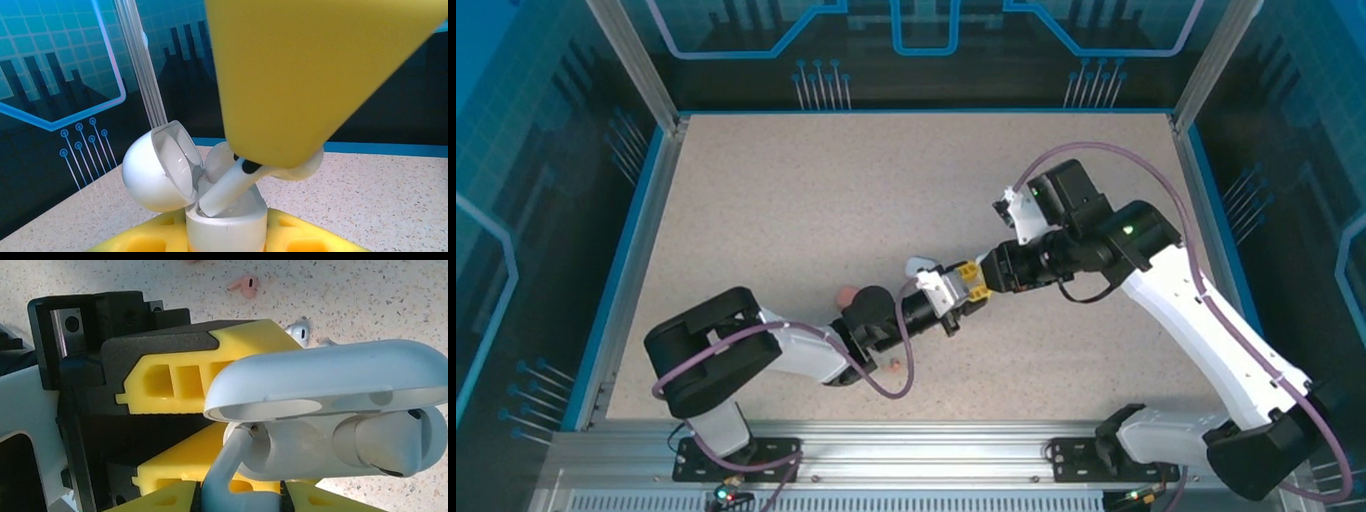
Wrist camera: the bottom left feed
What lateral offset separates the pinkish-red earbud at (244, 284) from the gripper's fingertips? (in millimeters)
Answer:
5 to the right
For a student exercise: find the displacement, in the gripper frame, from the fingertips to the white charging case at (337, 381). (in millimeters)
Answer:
20 to the right, 34 up, 1 forward
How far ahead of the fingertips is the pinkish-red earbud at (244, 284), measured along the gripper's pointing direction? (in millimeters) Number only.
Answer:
269
